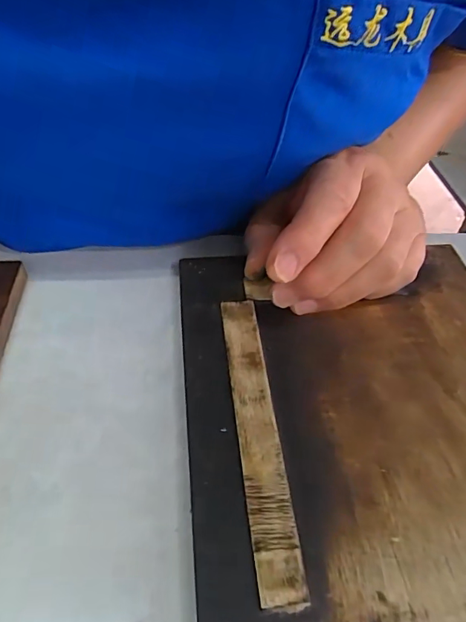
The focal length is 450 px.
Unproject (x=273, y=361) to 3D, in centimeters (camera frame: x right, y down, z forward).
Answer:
(1.9, 2.4, 20.4)

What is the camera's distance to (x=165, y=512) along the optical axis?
16.0 centimetres

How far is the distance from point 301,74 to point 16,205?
0.494 feet

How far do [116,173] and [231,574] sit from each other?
176mm

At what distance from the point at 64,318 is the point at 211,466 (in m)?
0.11

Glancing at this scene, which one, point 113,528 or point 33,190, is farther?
point 33,190

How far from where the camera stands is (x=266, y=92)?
18.9 centimetres

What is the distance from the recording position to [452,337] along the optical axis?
0.22 meters

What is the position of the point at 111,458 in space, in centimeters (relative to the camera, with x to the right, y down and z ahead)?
(-4.9, 6.0, 17.5)

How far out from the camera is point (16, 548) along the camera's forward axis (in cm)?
15.1

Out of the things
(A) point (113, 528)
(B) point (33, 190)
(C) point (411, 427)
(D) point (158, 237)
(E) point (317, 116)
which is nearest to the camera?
(A) point (113, 528)

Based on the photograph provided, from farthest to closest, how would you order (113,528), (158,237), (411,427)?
(158,237) → (411,427) → (113,528)

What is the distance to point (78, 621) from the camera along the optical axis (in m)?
0.14

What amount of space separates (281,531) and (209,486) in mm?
31

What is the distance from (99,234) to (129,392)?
0.343ft

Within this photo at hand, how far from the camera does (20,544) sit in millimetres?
152

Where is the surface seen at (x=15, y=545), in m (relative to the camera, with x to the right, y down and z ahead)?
(-0.078, 0.084, 0.152)

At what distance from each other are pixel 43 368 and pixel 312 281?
131 mm

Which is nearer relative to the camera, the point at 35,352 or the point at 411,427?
the point at 411,427

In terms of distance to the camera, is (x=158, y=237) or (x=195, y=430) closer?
(x=195, y=430)

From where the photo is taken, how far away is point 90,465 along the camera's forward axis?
17.3cm

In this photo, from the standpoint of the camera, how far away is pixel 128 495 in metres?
0.16

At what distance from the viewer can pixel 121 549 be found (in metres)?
0.15
